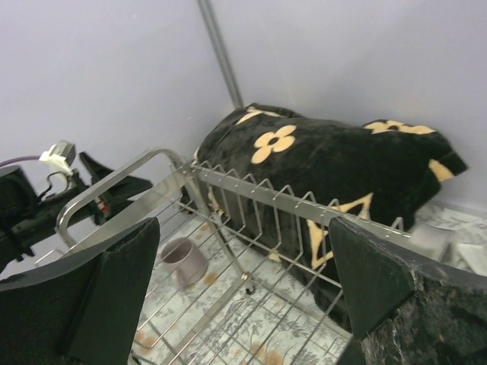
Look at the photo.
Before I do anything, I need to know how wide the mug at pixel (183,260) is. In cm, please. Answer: 9.4 centimeters
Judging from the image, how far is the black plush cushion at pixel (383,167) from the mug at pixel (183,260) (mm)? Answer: 490 millimeters
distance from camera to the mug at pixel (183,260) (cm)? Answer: 72.1 centimeters
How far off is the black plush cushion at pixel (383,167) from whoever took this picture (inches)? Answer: 22.0 inches
